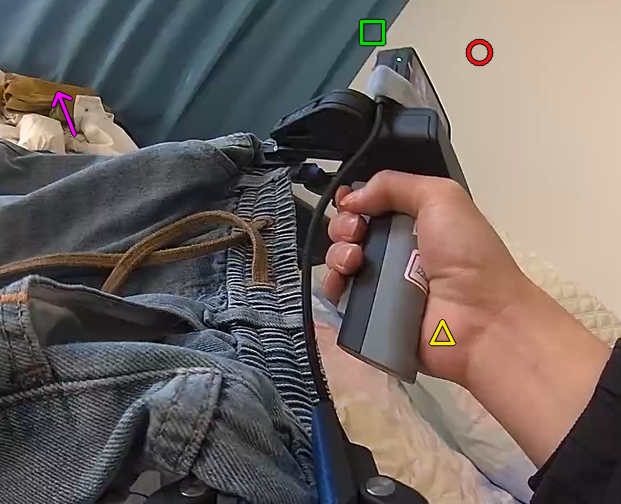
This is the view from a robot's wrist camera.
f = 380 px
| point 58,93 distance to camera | 776 millimeters |
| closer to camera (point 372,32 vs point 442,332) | point 442,332 |
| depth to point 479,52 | 1367 millimeters |
